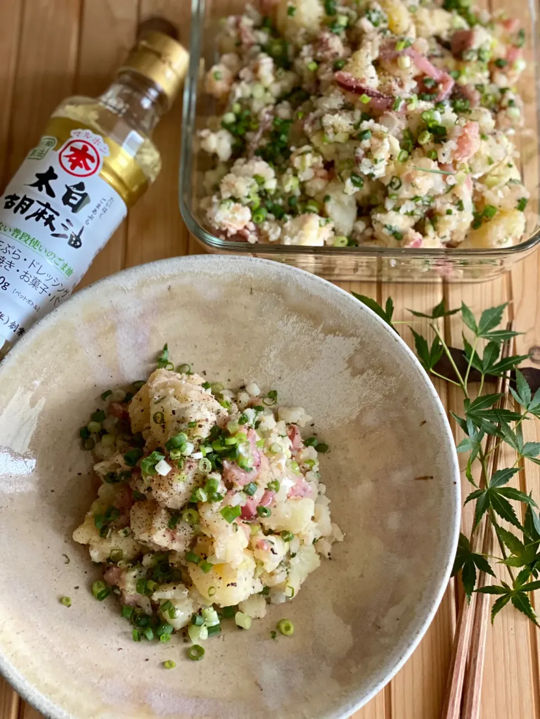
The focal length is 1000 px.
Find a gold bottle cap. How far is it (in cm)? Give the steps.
Location: (159, 62)
Endpoints: (138, 39), (180, 86)
Apparent size = √((180 − 138)² + (86 − 39)²) = 63 px
True size ≈ 3.3 cm
Depth = focal length × true size / apparent size = 1000 × 3.3 / 63 = 52.4 cm
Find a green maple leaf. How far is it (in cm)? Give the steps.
Location: (499, 497)
Endpoints: (475, 508), (518, 490)
Apparent size = √((518 − 475)² + (508 − 490)²) = 47 px
True size ≈ 2.3 cm
Depth = focal length × true size / apparent size = 1000 × 2.3 / 47 = 48.9 cm
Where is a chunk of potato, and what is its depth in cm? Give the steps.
Location: (225, 578)
Endpoints: (188, 564), (261, 590)
Apparent size = √((261 − 188)² + (590 − 564)²) = 77 px
True size ≈ 3.5 cm
Depth = focal length × true size / apparent size = 1000 × 3.5 / 77 = 45.5 cm
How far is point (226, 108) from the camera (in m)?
0.542
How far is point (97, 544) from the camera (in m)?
0.472
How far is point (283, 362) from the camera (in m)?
0.503
